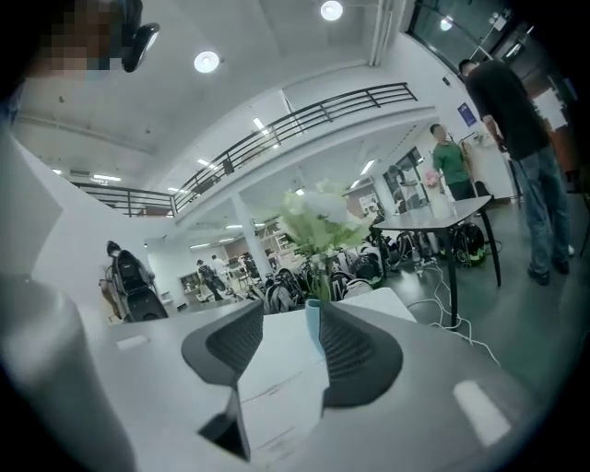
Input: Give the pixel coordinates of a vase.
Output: x=312, y=318
